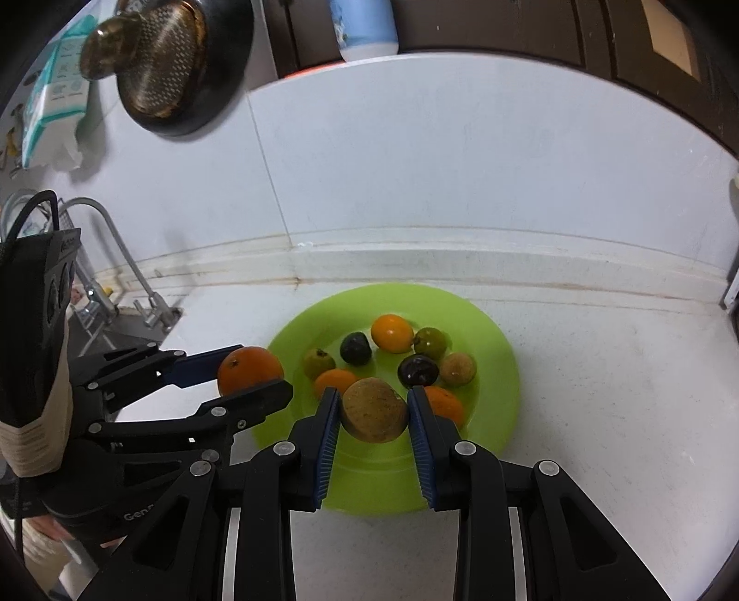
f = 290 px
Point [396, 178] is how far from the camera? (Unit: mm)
260 millimeters
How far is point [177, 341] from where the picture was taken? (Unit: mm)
317 millimeters
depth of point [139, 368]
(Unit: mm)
117 millimeters
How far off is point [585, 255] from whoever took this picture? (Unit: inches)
9.9 inches
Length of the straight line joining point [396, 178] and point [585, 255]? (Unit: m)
0.228 meters
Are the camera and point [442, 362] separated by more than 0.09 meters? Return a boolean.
true
